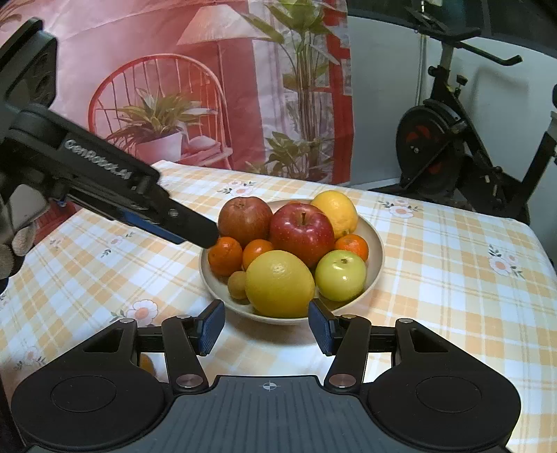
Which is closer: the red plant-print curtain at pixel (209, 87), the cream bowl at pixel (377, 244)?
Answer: the cream bowl
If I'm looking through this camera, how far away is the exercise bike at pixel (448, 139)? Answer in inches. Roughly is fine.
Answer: 34 inches
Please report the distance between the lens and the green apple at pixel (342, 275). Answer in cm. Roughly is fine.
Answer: 21 centimeters
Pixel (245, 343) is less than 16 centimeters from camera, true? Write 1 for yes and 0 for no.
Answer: 0
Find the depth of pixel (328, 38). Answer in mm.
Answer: 675 millimeters
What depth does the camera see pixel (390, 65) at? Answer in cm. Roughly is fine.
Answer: 104 centimeters
